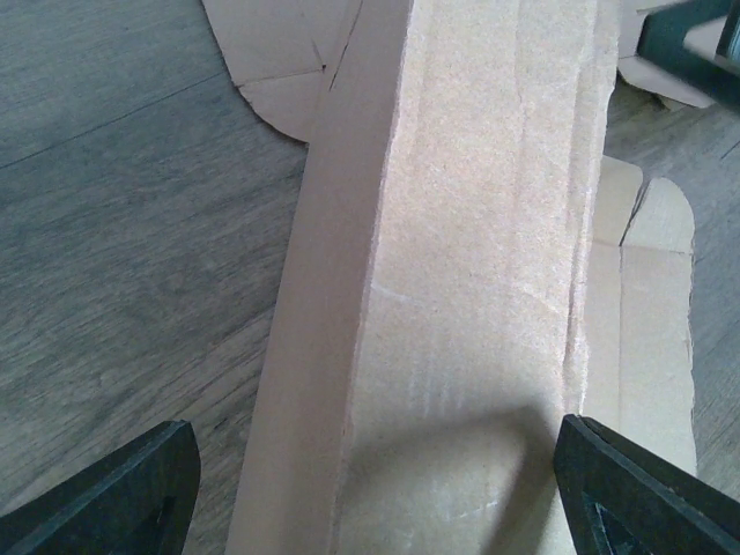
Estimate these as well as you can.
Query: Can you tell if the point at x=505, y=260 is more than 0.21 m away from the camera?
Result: nope
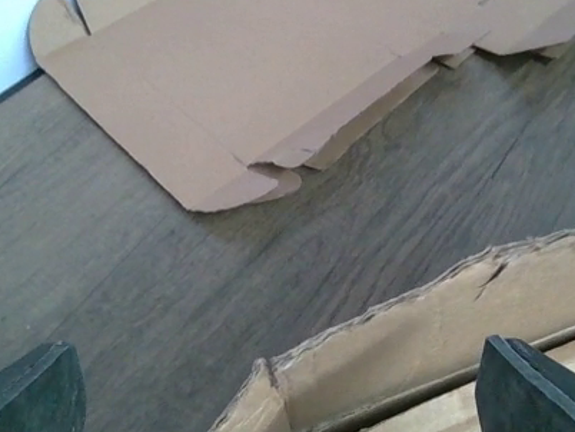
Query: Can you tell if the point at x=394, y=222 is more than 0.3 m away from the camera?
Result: yep
